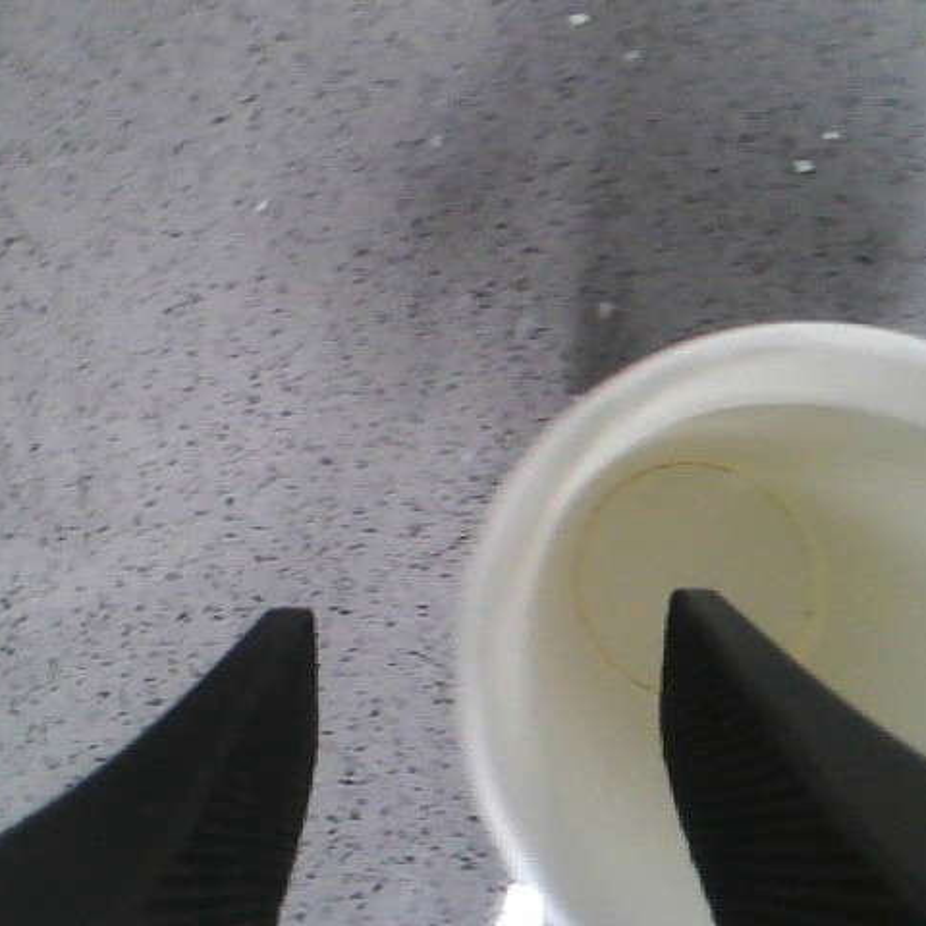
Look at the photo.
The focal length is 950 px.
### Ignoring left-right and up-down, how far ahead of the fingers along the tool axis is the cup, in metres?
0.043

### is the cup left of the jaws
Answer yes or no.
no

